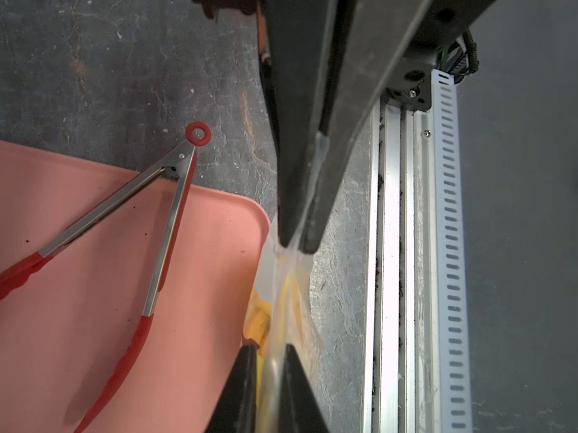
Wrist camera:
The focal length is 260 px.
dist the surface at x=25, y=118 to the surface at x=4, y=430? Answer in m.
0.243 meters
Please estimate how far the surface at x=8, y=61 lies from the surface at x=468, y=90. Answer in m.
0.554 meters
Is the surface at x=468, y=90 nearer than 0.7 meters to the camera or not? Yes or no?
yes
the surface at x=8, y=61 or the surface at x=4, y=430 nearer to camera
the surface at x=4, y=430
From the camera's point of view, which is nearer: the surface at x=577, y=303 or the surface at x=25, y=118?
the surface at x=25, y=118
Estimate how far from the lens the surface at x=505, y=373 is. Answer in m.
0.325 meters
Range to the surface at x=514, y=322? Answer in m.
0.343 meters
